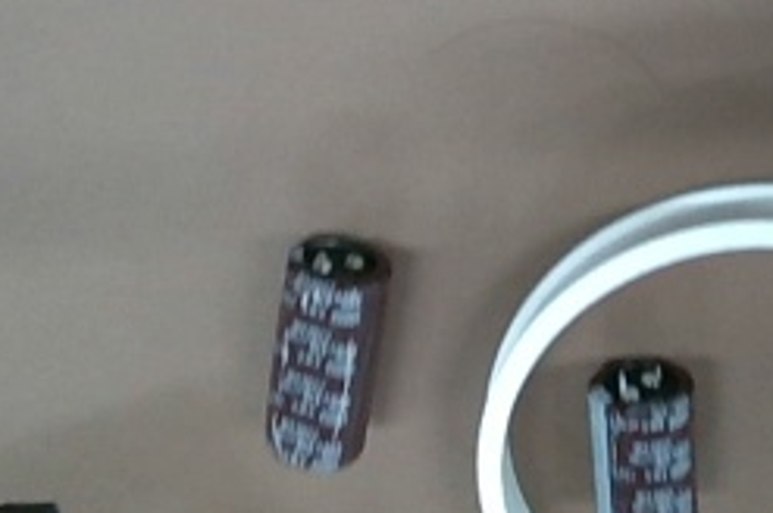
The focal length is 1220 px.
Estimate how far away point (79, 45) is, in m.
0.339
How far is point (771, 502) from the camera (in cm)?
37.0
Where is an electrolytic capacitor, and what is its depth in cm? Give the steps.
Position in the image: (333, 348)
Edge pixels: (310, 471), (343, 236)
Size in the image = √((343 − 310)² + (471 − 236)²) = 237 px
Physical size ≈ 6.8 cm
Depth = focal length × physical size / size in the image = 1220 × 6.8 / 237 = 35.0 cm
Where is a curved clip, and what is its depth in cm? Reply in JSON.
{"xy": [542, 314], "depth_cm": 32.9}
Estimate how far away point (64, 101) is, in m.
0.345
